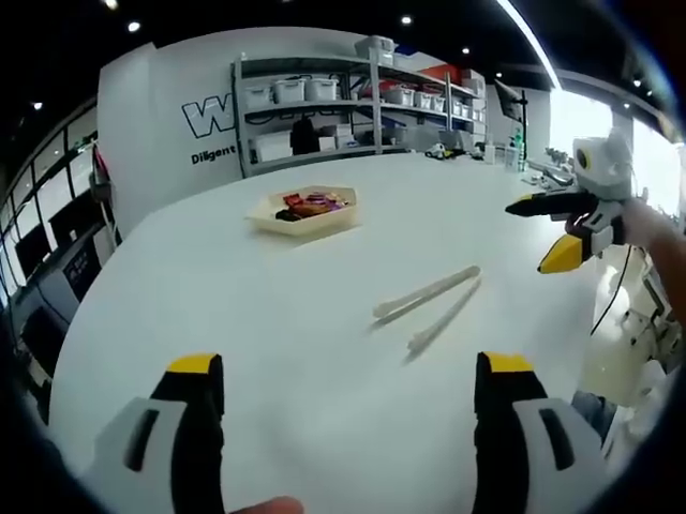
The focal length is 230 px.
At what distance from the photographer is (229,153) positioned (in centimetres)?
207.1

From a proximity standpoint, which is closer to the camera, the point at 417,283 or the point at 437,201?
the point at 417,283

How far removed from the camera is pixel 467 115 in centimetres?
308.0

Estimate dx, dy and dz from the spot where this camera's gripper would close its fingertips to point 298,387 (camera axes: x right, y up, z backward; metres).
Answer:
(-0.033, -0.044, -0.019)

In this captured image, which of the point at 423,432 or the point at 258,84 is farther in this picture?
the point at 258,84

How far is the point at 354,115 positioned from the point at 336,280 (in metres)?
2.997

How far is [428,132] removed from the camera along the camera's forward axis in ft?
8.494

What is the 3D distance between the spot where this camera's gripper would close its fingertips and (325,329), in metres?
0.071

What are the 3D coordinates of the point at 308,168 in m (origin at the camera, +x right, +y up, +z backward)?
(-0.177, 0.404, -0.966)

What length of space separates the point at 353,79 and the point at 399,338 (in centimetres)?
329.4

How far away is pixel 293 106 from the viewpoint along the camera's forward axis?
170.7cm

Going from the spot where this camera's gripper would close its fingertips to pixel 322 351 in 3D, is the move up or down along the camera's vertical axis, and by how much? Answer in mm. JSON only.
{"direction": "down", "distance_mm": 26}

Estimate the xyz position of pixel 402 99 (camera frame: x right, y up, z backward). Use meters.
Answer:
(0.710, 2.033, -2.323)

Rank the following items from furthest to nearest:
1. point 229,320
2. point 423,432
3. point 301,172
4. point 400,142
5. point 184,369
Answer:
1. point 400,142
2. point 301,172
3. point 229,320
4. point 423,432
5. point 184,369

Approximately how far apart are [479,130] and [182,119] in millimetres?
4942

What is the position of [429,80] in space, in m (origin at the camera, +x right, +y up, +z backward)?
(1.229, 2.642, -2.448)

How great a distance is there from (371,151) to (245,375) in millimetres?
2691

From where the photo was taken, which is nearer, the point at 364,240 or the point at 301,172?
the point at 364,240

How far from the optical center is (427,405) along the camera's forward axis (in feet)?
0.403

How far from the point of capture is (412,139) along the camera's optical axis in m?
2.497

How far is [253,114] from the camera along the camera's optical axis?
1.740 m

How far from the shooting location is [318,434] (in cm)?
11.2

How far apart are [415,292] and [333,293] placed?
8.3cm

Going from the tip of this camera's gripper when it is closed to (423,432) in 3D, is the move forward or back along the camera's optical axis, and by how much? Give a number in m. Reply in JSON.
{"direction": "back", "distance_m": 0.018}

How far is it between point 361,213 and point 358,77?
10.106ft

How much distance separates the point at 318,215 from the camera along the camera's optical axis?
0.333m

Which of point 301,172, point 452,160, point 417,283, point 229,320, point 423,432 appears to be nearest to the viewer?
point 423,432
